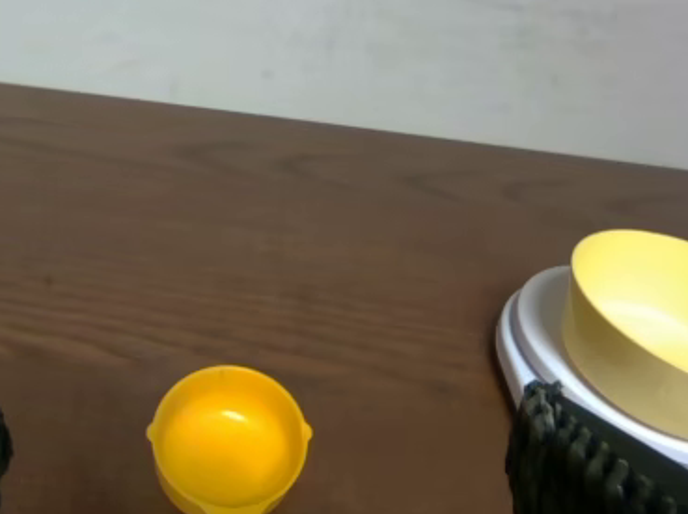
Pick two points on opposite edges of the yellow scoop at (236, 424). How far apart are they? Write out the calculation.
Actual span ~ 6.6 cm
Edges: (186, 513), (264, 376)
Apparent span = sqrt((264 - 186)**2 + (513 - 376)**2) = 158 px
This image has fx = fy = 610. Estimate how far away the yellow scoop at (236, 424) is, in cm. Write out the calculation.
Distance from the camera = focal length * actual span / apparent span = 610 * 6.6 / 158 = 25.5 cm
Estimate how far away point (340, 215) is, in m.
0.467
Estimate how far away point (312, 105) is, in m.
0.609
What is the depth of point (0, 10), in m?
0.554
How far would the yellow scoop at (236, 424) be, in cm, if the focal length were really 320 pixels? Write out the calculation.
Distance from the camera = focal length * actual span / apparent span = 320 * 6.6 / 158 = 13.4 cm
